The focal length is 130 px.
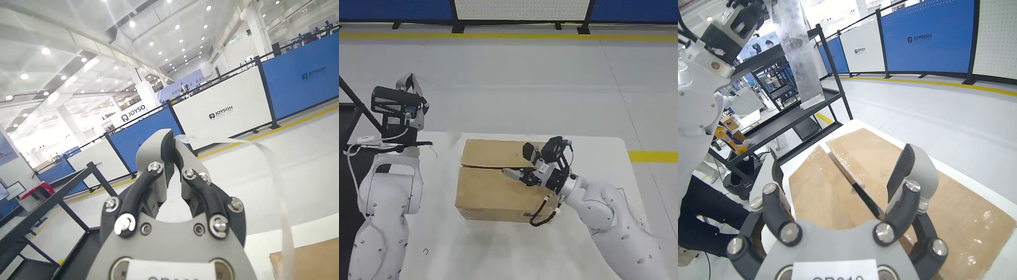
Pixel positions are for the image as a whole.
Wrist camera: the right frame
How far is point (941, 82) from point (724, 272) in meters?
3.389

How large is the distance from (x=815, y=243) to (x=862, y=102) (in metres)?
2.257

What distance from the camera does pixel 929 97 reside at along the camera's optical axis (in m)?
1.665

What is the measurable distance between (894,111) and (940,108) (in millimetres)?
516

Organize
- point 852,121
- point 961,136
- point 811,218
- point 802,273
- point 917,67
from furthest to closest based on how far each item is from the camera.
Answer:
point 917,67 → point 961,136 → point 852,121 → point 811,218 → point 802,273

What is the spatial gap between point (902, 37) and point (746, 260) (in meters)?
2.854

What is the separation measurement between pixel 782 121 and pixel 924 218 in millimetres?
869

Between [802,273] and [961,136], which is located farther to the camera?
[961,136]

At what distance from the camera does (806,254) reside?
5.8 centimetres

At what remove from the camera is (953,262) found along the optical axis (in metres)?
0.114

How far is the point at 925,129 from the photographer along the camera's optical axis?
1.273 meters

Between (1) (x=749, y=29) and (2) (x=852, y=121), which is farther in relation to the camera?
(2) (x=852, y=121)

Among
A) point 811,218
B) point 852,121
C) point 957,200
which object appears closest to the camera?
point 957,200

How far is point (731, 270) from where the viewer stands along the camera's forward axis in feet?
3.385

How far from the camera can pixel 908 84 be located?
2129 mm

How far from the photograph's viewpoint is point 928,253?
0.066 m

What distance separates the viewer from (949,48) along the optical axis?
1.542 meters

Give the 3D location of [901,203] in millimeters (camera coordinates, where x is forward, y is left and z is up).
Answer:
(73, -35, -33)

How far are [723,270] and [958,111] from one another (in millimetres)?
2744

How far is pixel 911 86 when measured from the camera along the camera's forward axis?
6.770ft

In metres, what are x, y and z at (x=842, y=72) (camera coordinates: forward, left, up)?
(3.901, -0.017, 2.249)

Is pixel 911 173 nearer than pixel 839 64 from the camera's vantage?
Yes

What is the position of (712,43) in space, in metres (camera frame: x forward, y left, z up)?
(0.181, 0.204, 0.166)
